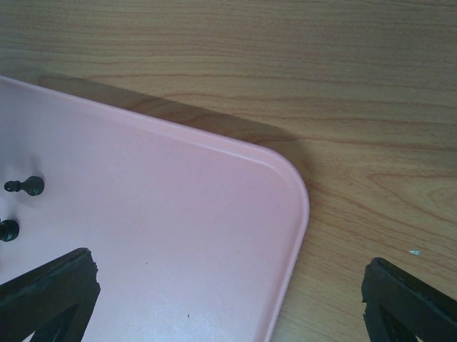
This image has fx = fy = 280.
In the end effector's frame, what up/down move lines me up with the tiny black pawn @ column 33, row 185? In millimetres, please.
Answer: Down by 32 mm
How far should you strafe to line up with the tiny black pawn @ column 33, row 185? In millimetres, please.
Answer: Left by 154 mm
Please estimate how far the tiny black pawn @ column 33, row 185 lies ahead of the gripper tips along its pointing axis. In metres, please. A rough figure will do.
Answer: 0.11 m
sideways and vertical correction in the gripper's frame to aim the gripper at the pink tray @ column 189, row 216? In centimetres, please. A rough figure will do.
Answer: Left by 3 cm and down by 3 cm
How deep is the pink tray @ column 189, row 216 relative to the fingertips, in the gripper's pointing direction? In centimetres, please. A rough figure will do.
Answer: 8 cm
